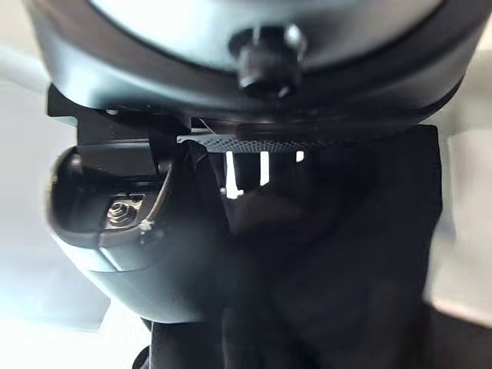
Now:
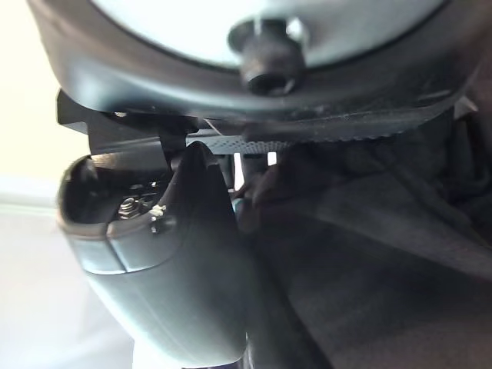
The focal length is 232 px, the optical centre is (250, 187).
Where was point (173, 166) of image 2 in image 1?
moved
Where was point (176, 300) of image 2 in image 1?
moved
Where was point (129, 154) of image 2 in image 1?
moved
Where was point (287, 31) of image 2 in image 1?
moved
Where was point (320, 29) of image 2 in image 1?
moved
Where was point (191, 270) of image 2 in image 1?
moved
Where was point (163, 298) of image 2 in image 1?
moved
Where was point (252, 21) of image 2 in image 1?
moved
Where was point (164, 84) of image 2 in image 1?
moved
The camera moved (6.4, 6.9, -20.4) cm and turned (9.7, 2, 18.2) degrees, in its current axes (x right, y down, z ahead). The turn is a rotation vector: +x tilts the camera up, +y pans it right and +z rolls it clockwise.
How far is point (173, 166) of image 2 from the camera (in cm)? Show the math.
Same point in image 1: it moved, so can't triangulate
Estimated depth ≈ 6.5 cm
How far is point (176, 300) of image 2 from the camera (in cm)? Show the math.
Same point in image 1: it moved, so can't triangulate
Estimated depth ≈ 6.1 cm
